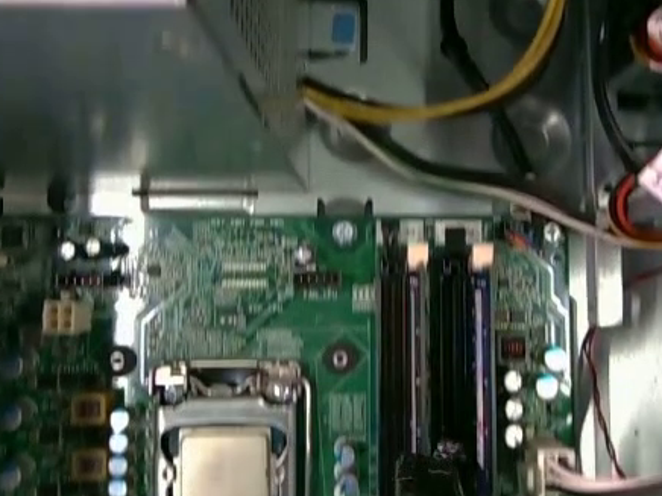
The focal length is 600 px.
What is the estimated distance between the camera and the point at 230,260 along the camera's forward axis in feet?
0.693

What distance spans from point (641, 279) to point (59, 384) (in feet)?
0.689

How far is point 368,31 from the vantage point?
22.5cm

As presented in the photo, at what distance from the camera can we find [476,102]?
0.171m

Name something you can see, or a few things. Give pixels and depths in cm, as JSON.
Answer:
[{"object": "green motherboard", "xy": [255, 281], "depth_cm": 21.0}, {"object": "black slot rails", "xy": [422, 343], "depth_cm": 19.9}, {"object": "square silver processor", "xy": [225, 478], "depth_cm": 20.1}]

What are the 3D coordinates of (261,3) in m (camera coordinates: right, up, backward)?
(-0.013, 0.048, -0.118)

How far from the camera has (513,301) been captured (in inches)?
8.06

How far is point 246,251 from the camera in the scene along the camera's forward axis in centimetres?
21.1

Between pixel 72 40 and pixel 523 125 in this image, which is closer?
pixel 72 40

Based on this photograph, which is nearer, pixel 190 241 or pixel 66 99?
pixel 66 99

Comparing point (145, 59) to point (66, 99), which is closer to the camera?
point (145, 59)

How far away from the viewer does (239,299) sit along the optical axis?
0.689 ft

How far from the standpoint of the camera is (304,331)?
0.683 ft

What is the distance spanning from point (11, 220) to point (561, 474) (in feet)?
0.649

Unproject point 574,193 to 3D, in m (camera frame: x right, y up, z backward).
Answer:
(0.090, 0.020, -0.216)

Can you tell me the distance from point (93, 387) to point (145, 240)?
0.052 metres

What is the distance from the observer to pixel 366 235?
0.209 m

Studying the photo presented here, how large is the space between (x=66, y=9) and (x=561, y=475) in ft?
0.562
